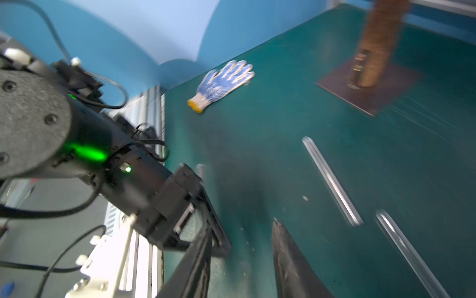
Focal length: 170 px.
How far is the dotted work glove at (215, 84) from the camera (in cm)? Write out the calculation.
True size ≈ 22.9 cm
Edges: (188, 103), (249, 63)
Size in the image = √((249 − 188)² + (103 − 63)²) = 73 px
Distance from the camera = focal length × true size ÷ size in the image = 170 × 22.9 ÷ 73 = 53.3 cm
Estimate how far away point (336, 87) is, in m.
0.384
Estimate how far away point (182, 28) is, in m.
0.533
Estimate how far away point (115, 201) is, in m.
0.171
